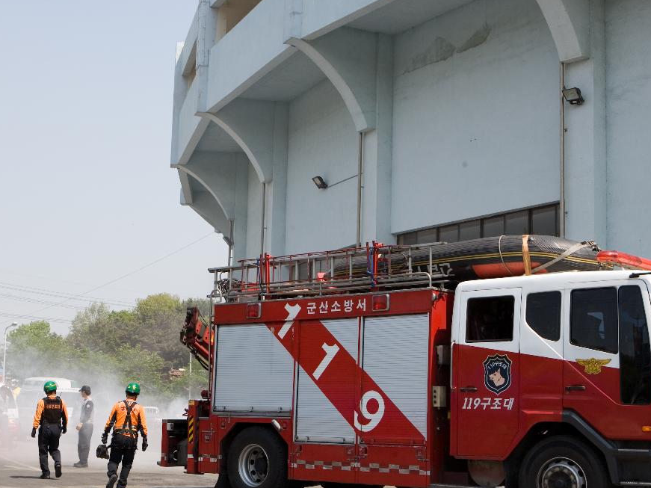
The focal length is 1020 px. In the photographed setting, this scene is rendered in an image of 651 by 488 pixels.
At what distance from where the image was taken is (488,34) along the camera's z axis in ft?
73.7

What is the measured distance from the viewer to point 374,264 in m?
12.9

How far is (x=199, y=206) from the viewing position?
4354cm

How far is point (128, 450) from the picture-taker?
45.7ft

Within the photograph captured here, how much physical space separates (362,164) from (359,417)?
547 inches

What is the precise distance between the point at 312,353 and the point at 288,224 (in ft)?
60.6

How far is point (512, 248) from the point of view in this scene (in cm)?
1192

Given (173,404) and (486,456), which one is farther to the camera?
(173,404)

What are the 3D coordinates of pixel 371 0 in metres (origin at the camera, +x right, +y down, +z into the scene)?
(1.00, -5.36, 22.64)

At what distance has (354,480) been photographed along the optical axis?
41.1 feet

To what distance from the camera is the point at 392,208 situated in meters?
25.2

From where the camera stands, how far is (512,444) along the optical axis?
11163 millimetres

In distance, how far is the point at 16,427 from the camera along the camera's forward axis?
90.9ft

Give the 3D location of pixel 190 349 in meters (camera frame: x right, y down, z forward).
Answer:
(-2.13, 1.66, 16.01)

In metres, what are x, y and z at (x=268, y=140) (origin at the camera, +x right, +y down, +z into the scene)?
(-1.77, -3.23, 31.90)

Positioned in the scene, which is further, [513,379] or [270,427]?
[270,427]

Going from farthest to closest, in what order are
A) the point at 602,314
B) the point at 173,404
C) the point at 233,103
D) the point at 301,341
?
the point at 173,404 > the point at 233,103 > the point at 301,341 > the point at 602,314

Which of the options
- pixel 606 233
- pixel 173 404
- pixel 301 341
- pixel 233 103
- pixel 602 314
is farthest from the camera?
pixel 173 404

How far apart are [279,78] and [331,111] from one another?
1.78 meters

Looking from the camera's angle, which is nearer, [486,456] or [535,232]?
[486,456]

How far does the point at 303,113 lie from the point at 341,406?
19.2m

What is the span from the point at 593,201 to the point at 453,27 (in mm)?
6487

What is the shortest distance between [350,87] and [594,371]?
50.8ft
